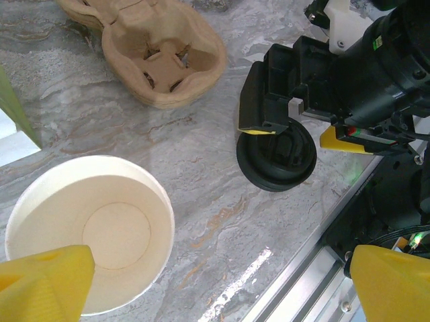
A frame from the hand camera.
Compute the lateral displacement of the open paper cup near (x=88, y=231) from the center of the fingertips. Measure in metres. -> left: 0.123 meters
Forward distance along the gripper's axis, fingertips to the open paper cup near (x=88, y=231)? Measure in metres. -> 0.121 meters
